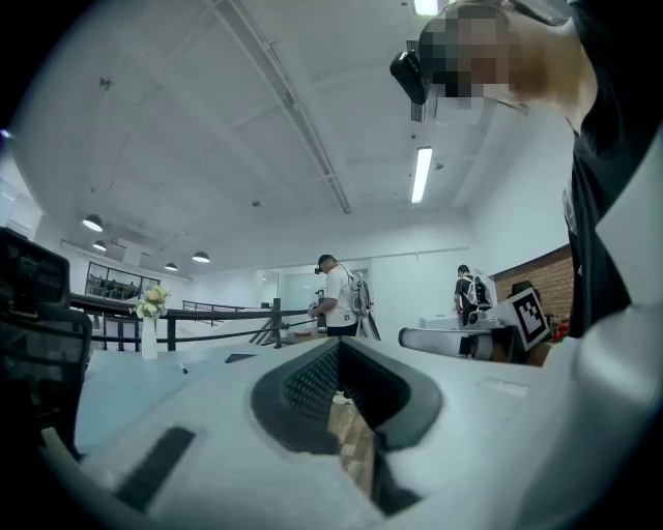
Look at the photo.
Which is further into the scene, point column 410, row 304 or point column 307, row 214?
point column 307, row 214
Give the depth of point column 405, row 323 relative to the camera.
3.14 metres.
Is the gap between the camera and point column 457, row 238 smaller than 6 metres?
Yes
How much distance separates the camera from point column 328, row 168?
Close to 2.56 metres.
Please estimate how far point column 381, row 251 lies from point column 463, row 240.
Estimated: 1.98 metres.
